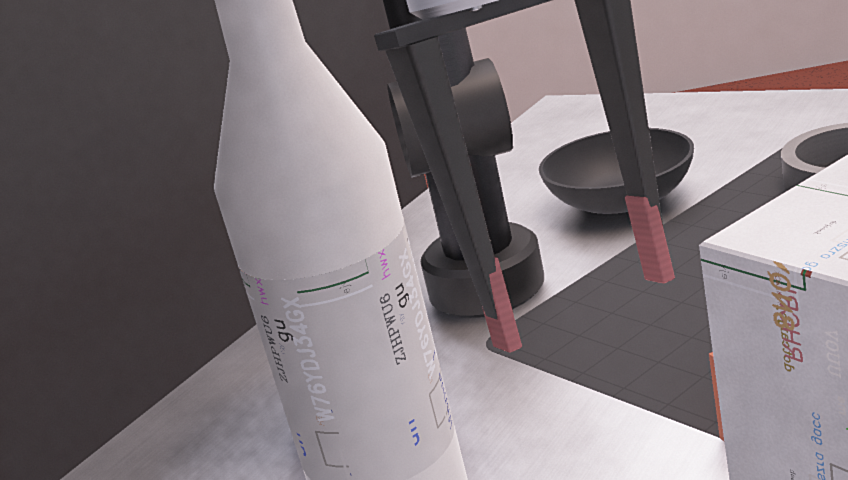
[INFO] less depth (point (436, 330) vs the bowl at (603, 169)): point (436, 330)
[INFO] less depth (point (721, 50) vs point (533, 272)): point (533, 272)
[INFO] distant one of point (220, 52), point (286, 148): point (220, 52)
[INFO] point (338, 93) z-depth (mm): 457
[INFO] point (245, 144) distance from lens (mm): 445
